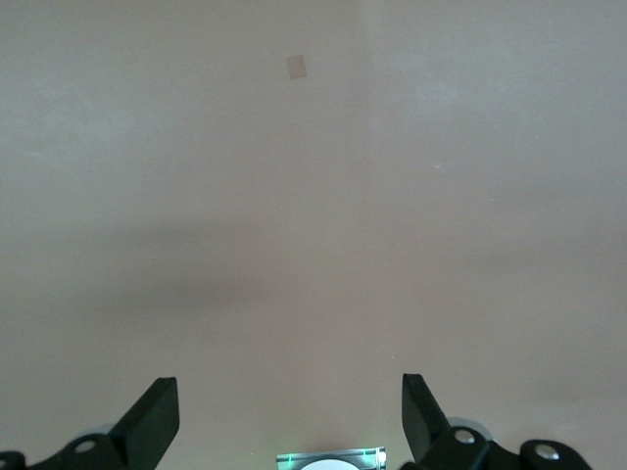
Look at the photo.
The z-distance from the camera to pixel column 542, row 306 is 0.62 m.
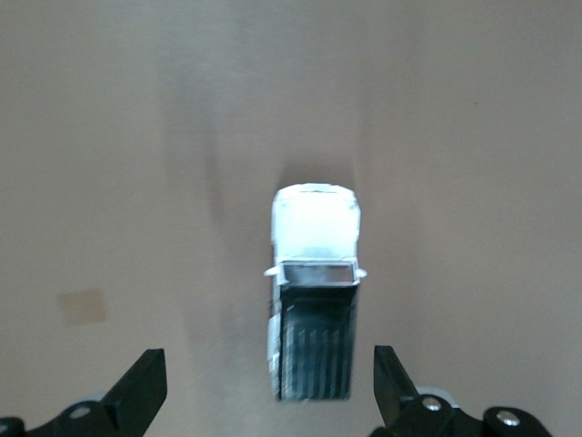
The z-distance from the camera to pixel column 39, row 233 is 0.22 m.
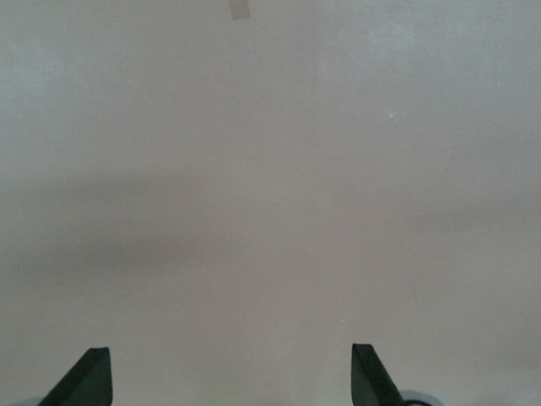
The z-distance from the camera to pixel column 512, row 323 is 0.66 m.
